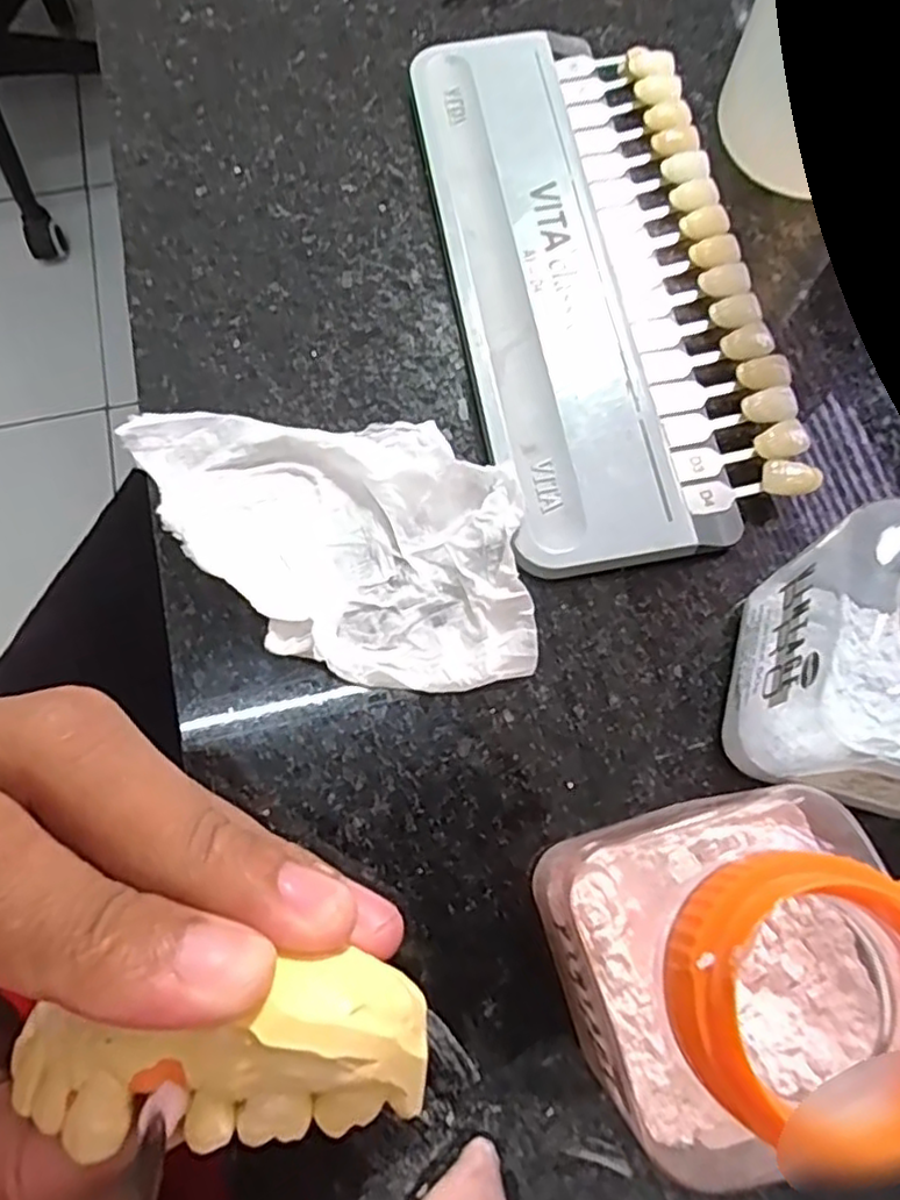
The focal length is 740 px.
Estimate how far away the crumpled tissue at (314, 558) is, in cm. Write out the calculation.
Endpoints: (119, 427), (535, 670)
Real size ≈ 10.0 cm
Size in pixels = √((535 - 119)² + (670 - 427)²) = 482 px
Distance from the camera = focal length · real size / size in pixels = 740 · 10.0 / 482 = 15.4 cm
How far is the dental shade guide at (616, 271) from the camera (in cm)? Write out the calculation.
Endpoints: (534, 30), (674, 559)
Real size ≈ 13.0 cm
Size in pixels = √((674 - 534)² + (559 - 30)²) = 547 px
Distance from the camera = focal length · real size / size in pixels = 740 · 13.0 / 547 = 17.6 cm
